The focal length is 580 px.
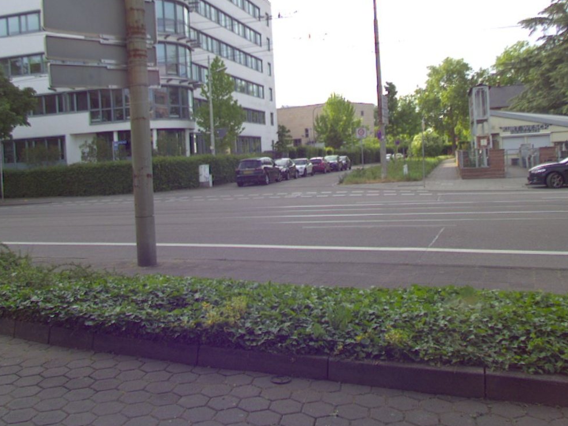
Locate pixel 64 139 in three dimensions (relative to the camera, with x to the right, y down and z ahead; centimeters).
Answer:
(-1626, -530, 4174)

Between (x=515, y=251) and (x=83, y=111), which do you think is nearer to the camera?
(x=515, y=251)

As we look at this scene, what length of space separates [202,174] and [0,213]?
11971 millimetres

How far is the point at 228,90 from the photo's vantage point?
41.8m

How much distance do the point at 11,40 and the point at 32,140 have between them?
7.74m

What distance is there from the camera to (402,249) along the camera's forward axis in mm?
10516

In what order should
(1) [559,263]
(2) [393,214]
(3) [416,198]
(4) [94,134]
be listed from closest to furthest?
1. (1) [559,263]
2. (2) [393,214]
3. (3) [416,198]
4. (4) [94,134]

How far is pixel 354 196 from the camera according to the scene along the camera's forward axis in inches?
950

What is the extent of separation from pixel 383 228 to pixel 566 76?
65.4 metres

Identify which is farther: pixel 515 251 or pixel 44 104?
pixel 44 104

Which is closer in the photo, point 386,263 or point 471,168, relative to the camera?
point 386,263

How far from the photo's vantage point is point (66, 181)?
107ft

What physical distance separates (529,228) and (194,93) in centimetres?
4163

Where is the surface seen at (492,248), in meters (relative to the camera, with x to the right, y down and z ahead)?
(3.60, 0.59, 10.23)

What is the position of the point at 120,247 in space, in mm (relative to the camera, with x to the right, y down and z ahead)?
(-3609, 727, 12604)

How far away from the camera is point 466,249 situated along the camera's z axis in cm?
1035

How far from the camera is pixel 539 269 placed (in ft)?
26.2

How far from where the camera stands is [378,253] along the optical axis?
10.3 metres

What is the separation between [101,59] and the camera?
29.1ft

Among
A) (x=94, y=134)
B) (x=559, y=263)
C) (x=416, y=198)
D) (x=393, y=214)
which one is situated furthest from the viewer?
(x=94, y=134)

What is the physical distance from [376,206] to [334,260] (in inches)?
351

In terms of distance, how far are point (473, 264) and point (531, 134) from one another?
36.7 metres

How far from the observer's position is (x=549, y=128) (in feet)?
135
